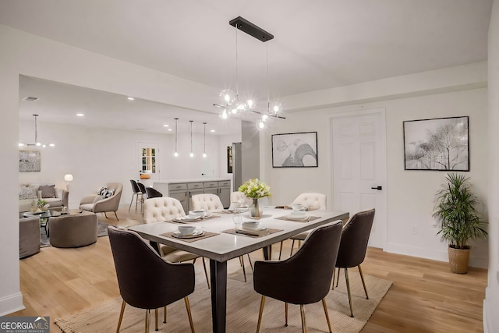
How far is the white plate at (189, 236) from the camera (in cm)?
220.8
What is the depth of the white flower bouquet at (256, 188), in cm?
285.4
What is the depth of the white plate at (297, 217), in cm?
288.9
